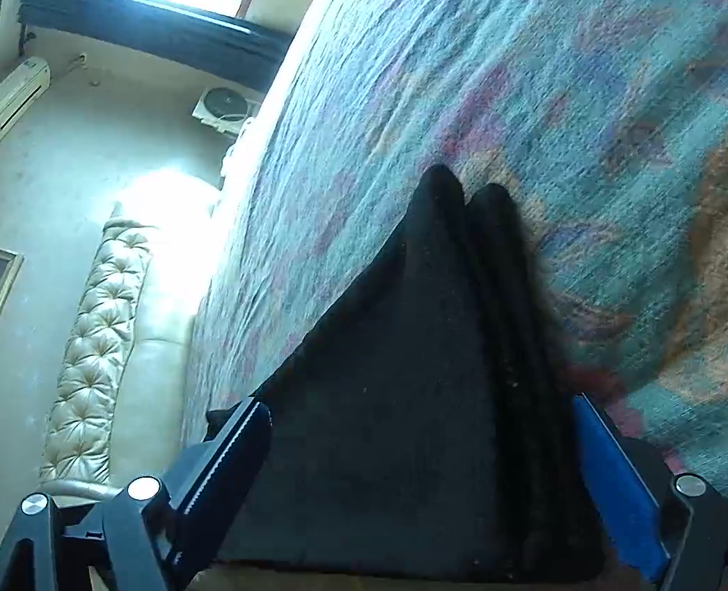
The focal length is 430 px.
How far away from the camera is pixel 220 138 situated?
2.77 meters

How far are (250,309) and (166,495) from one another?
0.49 meters

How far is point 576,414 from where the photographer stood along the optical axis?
3.89 inches

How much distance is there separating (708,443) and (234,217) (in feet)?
3.80

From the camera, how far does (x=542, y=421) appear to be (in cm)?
10.9

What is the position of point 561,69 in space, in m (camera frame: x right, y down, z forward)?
(0.071, -0.084, 0.131)

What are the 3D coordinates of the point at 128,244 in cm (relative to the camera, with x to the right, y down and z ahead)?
(-113.0, -22.9, 181.8)

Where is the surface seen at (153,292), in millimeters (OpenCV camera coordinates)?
(-918, -7, 1710)

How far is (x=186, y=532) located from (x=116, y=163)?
287.3 cm

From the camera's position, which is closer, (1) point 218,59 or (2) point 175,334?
(2) point 175,334

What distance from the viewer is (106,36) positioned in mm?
2343

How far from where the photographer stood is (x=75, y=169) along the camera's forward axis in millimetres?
2155

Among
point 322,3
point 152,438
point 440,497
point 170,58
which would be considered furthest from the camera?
point 170,58

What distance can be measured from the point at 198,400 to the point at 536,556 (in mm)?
1093

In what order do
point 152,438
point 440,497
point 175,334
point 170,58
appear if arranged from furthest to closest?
point 170,58
point 175,334
point 152,438
point 440,497

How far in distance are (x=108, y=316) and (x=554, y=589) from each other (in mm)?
1890

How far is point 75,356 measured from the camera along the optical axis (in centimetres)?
146.4

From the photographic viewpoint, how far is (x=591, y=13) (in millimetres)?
119

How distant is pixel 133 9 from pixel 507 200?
3.37m

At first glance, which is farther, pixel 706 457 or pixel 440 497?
pixel 440 497

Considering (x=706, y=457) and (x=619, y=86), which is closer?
(x=706, y=457)

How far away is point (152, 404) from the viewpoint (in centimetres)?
142.1

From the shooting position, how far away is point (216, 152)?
2.68 meters
